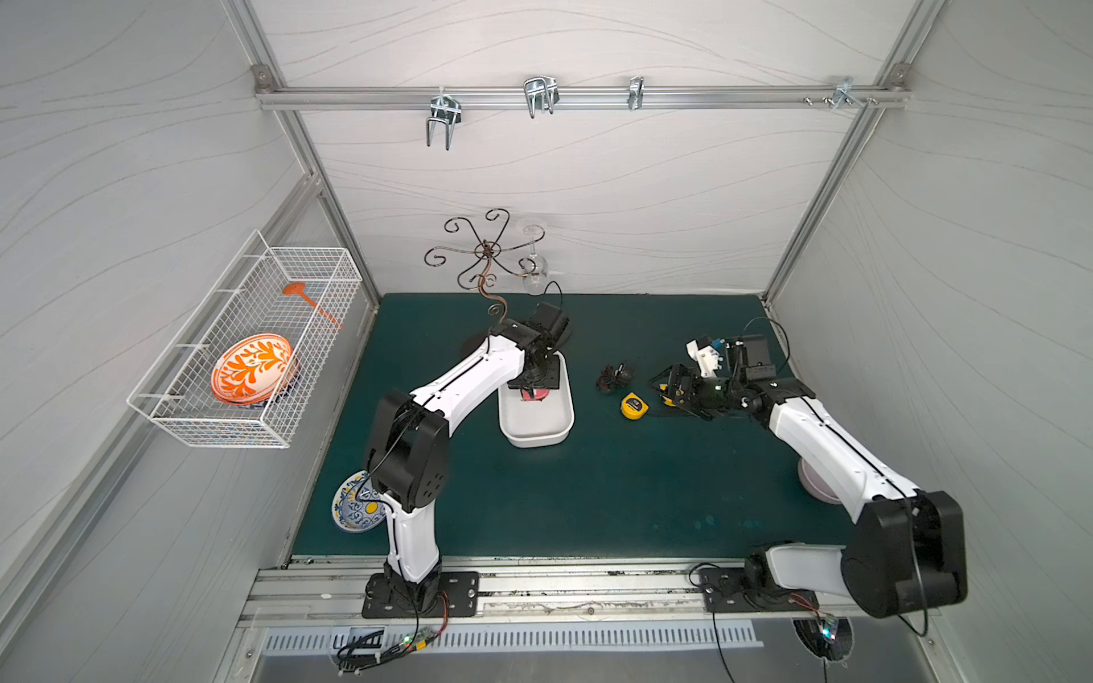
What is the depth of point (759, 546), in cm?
67.5
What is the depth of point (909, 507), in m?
0.444
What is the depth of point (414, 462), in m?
0.485
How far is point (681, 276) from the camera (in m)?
1.217
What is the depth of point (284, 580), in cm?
77.0
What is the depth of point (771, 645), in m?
0.706
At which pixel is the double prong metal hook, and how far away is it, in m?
(445, 107), 0.795 m
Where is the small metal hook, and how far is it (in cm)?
(635, 94), 80.1 cm
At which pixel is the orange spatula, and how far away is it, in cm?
(296, 288), 79.3 cm
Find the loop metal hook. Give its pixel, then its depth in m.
(542, 93), 0.779 m
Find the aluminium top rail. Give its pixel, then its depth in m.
(426, 97), 0.795 m
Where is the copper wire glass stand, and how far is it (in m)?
(489, 252), 0.883 m
